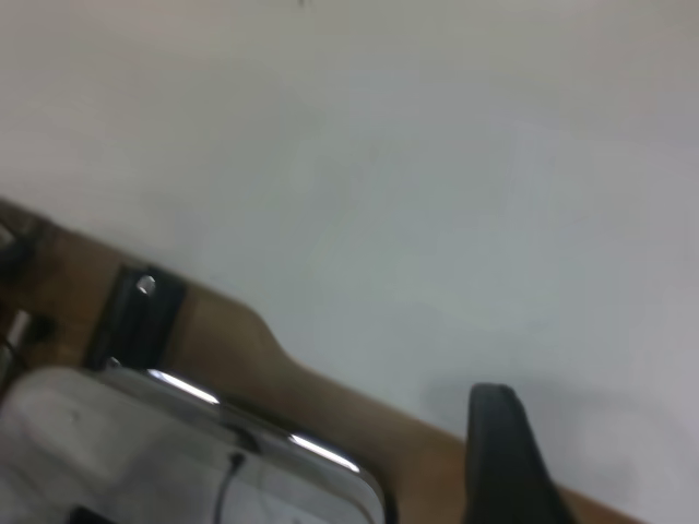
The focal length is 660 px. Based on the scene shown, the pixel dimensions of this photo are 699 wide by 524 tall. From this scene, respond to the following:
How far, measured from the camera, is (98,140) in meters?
0.53

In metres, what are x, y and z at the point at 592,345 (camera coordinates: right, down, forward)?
(0.174, 0.054, 0.467)

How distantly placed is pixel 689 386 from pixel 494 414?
0.41 metres

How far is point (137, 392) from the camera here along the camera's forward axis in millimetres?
464

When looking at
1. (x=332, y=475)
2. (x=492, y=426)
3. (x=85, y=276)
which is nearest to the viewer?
(x=492, y=426)

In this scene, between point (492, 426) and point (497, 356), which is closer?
point (492, 426)

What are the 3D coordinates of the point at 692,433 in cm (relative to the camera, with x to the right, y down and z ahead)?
(23.6, 11.2, 45.2)

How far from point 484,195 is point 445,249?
49 mm

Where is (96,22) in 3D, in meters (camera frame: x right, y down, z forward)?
(-0.200, -0.199, 0.544)

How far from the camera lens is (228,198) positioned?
20.13 inches

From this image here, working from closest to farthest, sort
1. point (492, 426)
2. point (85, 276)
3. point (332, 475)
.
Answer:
point (492, 426) < point (332, 475) < point (85, 276)

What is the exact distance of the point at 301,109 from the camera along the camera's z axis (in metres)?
0.52

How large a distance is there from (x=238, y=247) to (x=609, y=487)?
1.021 ft

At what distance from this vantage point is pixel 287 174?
0.51 m

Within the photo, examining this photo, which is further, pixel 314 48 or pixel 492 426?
pixel 314 48

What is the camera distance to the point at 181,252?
508 mm

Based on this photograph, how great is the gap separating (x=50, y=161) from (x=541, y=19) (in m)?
0.40

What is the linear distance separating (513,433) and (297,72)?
0.46 meters

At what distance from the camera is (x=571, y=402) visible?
1.518 ft

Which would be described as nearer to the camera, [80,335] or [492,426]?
[492,426]

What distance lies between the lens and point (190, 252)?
1.664ft

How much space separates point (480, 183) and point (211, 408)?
10.05 inches

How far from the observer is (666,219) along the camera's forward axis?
0.47 m
